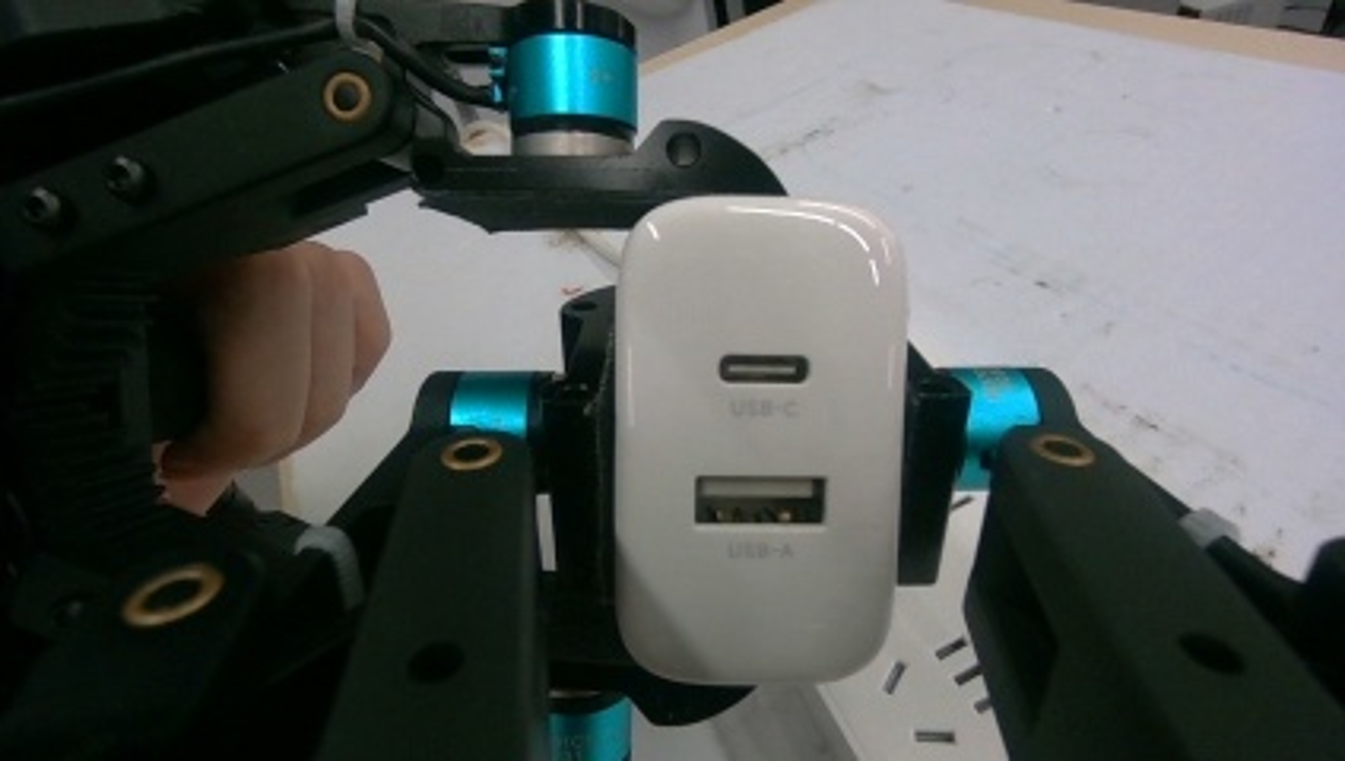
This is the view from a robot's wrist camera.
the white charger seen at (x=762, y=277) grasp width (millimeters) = 30
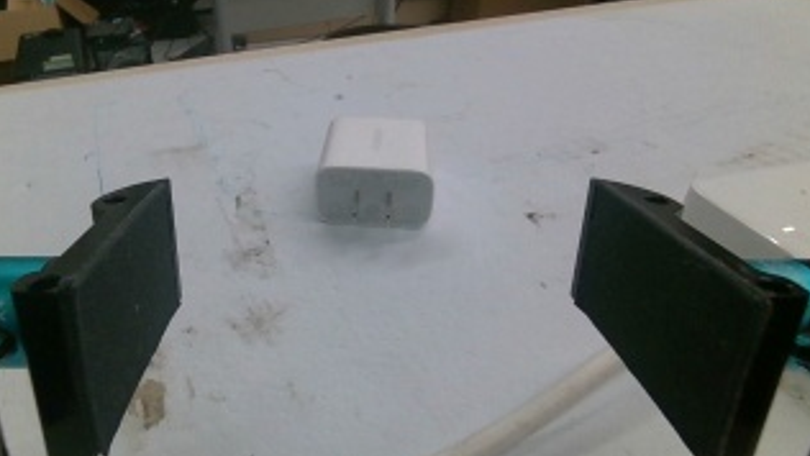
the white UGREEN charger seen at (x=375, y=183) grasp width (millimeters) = 43
